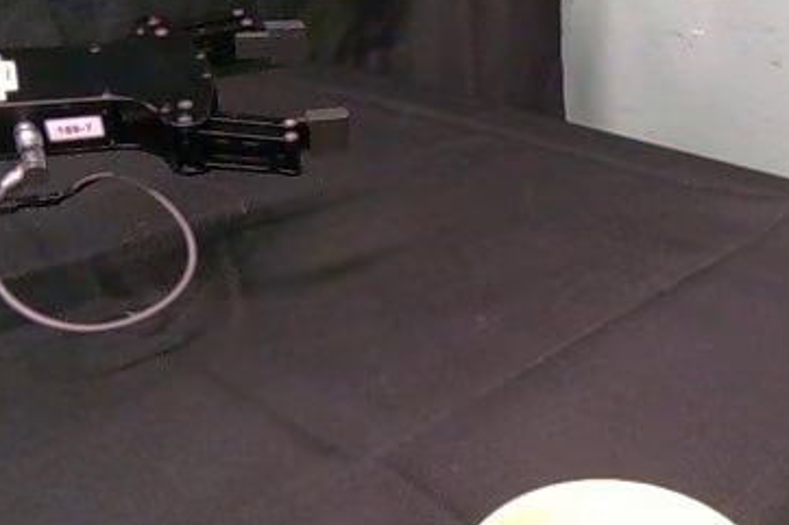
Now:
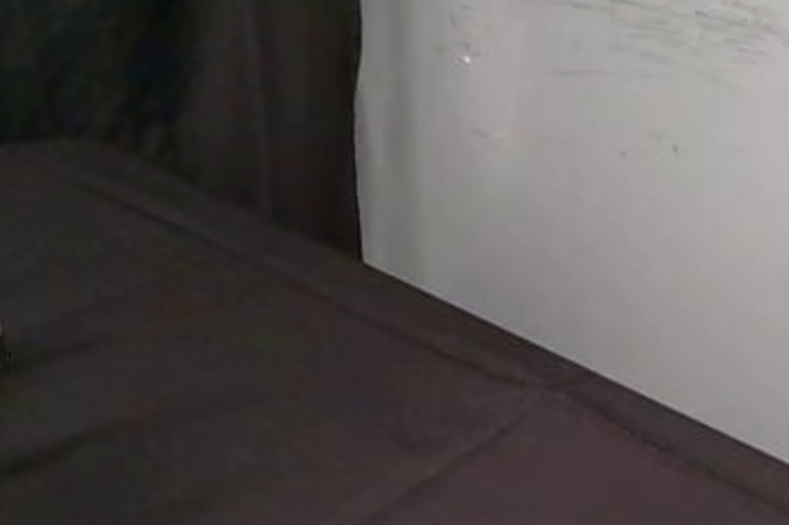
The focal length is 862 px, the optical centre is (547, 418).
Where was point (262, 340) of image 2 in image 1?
[520, 184]
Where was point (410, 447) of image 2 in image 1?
[680, 248]
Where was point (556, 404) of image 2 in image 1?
out of view
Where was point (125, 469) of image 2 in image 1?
[427, 269]
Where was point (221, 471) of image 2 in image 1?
[512, 269]
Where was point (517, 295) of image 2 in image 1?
hidden
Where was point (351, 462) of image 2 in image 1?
[629, 259]
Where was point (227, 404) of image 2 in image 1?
[503, 225]
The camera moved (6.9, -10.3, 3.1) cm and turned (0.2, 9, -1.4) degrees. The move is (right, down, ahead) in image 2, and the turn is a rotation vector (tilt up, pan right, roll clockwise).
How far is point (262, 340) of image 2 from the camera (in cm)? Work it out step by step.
In image 1: (520, 184)
Lens distortion: small
With the camera's turn undone = (520, 184) rotated by (-0.2, -9, 1.4) degrees = (389, 181)
Parallax in y = 181 − 340 = -159 px
Pixels from centre = 181 − 418 = -237 px
Depth = (focal length × move down − pixels from centre × move ahead) / parallax = (862 × (-10.3) − (-237) × 3.1) / (-159) = (-8878.6 − (-734.7)) / (-159) = -8143.9 / (-159) = 51.2 cm
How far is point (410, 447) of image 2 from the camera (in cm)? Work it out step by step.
In image 1: (680, 248)
Lens distortion: small
With the camera's turn undone = (680, 248) rotated by (-0.2, -9, 1.4) degrees = (548, 255)
Parallax in y = 255 − 447 = -192 px
Pixels from centre = 255 − 418 = -163 px
Depth = (focal length × move down − pixels from centre × move ahead) / parallax = (862 × (-10.3) − (-163) × 3.1) / (-192) = (-8878.6 − (-505.3)) / (-192) = -8373.3 / (-192) = 43.6 cm
